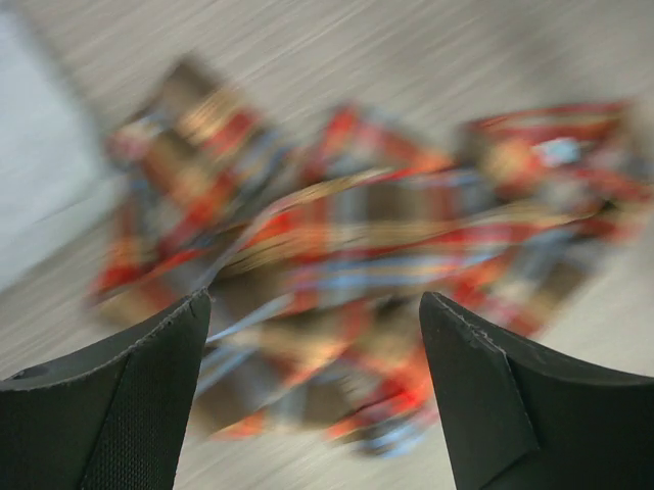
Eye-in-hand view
Point to the blurred plaid, then give the depth in inches. If something is missing from the image, reply "None". Answer: x=358, y=236, 13 inches
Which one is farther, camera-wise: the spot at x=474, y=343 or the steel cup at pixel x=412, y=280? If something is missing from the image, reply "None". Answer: None
